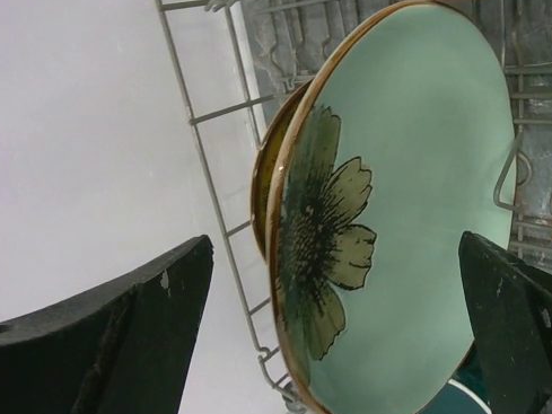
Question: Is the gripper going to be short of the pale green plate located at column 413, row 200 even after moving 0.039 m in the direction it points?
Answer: Yep

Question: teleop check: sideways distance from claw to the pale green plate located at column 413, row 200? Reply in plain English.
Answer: Measured sideways from the fingers, the position of the pale green plate located at column 413, row 200 is 0.038 m to the right.

